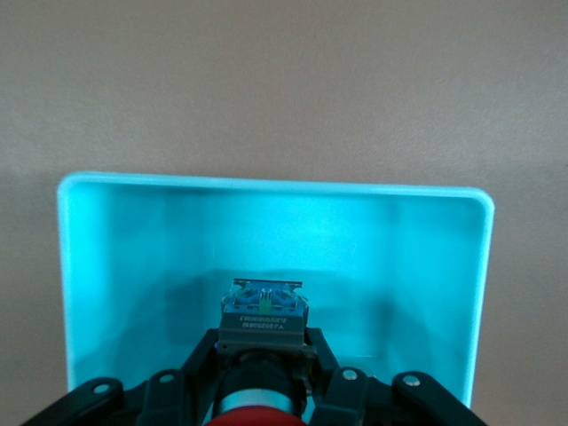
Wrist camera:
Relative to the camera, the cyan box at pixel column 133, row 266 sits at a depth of 16.0 centimeters.
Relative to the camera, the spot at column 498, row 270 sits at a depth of 18.7 centimeters.
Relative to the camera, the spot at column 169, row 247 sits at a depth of 18.7 centimeters.
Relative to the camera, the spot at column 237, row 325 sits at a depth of 12.7 centimeters.
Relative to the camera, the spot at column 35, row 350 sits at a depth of 19.7 centimeters.
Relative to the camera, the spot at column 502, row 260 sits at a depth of 18.6 centimeters.
